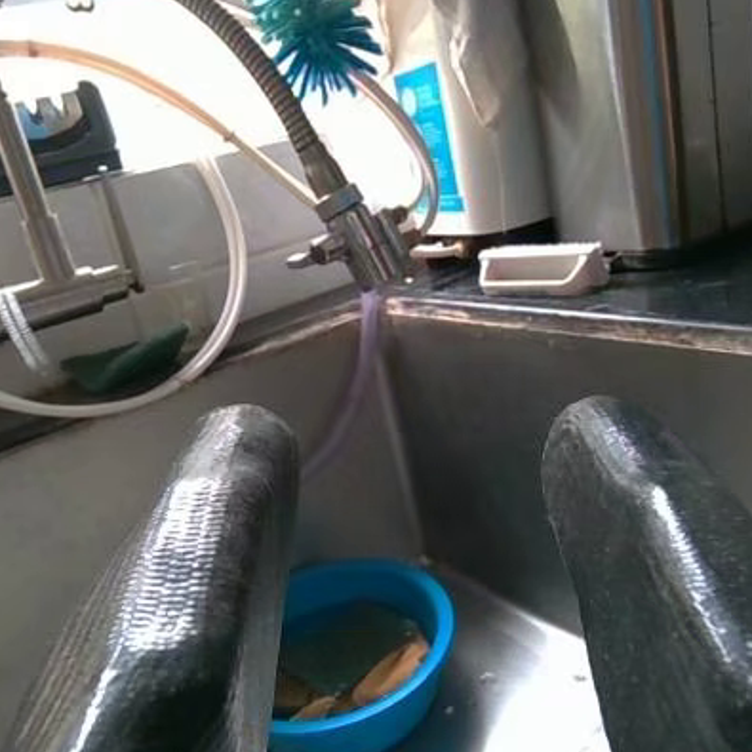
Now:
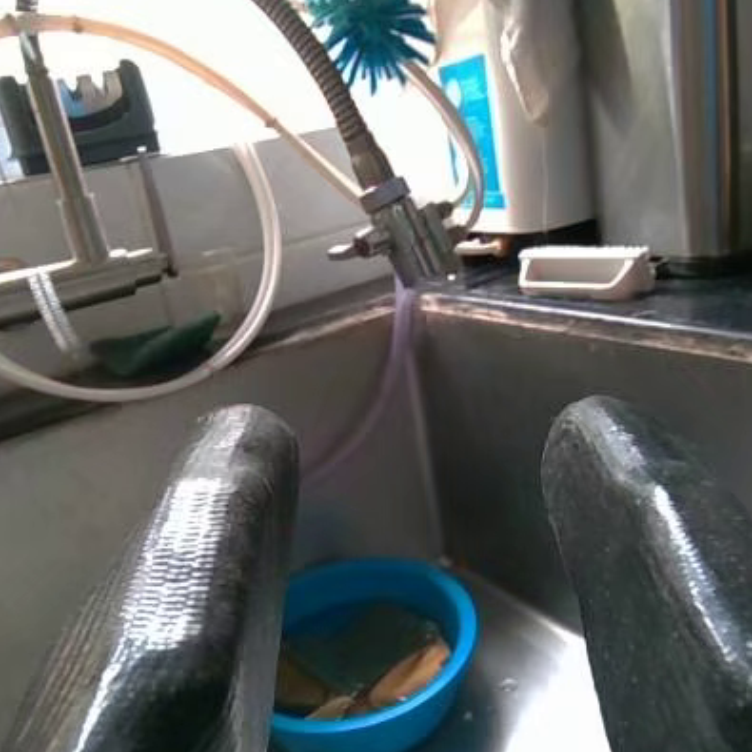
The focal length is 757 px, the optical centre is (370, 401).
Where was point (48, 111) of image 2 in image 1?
[8, 134]
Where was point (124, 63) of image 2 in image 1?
[83, 84]
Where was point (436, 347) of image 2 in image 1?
[404, 349]
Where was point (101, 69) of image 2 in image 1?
[60, 91]
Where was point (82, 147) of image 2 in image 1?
[44, 168]
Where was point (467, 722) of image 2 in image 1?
[448, 716]
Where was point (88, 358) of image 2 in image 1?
[58, 376]
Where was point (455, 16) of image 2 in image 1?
[407, 26]
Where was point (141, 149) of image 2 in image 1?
[102, 168]
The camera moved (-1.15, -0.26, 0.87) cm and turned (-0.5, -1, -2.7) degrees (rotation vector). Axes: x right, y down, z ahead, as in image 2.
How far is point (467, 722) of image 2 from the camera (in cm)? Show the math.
Match in image 1: (448, 716)
Lens distortion: small
With the camera's turn undone = (448, 716) rotated by (0.5, 1, 2.7) degrees = (446, 712)
Parallax in x = 446 - 467 = -21 px
Pixels from centre = 446 - 370 = 76 px
Depth = (focal length * move right - pixels from centre * move ahead) / parallax = (757 * (-1.15) - 76 * 0.87) / (-21) = (-870.55 - 66.12) / (-21) = -936.67 / (-21) = 44.6 cm
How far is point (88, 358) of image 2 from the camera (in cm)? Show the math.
Match in image 1: (58, 376)
Lens distortion: small
With the camera's turn undone = (58, 376) rotated by (0.5, 1, 2.7) degrees = (75, 355)
Parallax in x = 75 - 88 = -13 px
Pixels from centre = 75 - 370 = -295 px
Depth = (focal length * move right - pixels from centre * move ahead) / parallax = (757 * (-1.15) - (-295) * 0.87) / (-13) = (-870.55 - (-256.65)) / (-13) = -613.9 / (-13) = 47.2 cm
